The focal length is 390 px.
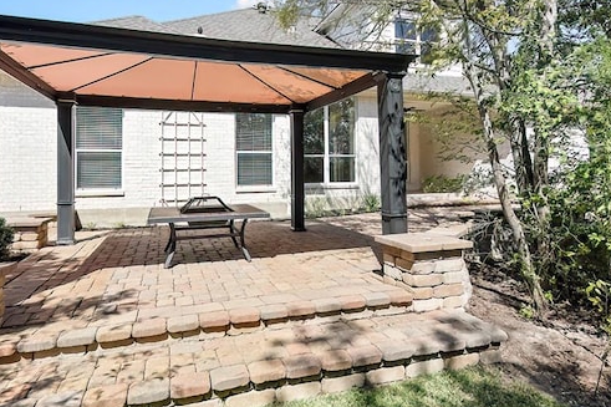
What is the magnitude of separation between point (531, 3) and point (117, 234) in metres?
7.11

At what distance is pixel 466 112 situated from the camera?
514 centimetres

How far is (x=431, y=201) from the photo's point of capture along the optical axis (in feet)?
38.0

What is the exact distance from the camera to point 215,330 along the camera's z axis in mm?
3028

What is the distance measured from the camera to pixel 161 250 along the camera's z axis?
561 centimetres

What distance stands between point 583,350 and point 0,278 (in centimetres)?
469

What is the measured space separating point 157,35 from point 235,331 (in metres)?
2.67

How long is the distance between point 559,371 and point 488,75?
3220mm

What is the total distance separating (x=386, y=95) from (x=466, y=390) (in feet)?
9.53

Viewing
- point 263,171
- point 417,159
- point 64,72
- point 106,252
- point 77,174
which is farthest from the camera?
point 417,159

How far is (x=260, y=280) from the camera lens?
403 cm

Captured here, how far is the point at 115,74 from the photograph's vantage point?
4908mm

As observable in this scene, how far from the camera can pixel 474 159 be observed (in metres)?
5.14

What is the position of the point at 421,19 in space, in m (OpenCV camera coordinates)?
(1.28, -2.05, 4.27)

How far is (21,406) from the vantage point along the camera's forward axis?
7.10ft

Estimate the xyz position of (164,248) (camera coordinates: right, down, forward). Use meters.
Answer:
(-2.14, 0.67, 5.81)

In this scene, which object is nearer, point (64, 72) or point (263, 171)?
point (64, 72)

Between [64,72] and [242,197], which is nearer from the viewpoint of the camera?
[64,72]

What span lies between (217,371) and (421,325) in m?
1.71

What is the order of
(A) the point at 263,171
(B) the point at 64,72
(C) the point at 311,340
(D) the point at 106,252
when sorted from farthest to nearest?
1. (A) the point at 263,171
2. (D) the point at 106,252
3. (B) the point at 64,72
4. (C) the point at 311,340

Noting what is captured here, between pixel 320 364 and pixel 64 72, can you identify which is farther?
pixel 64 72

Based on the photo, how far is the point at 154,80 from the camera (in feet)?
17.3

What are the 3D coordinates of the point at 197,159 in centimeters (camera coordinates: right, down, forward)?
(-249, -100, 874)
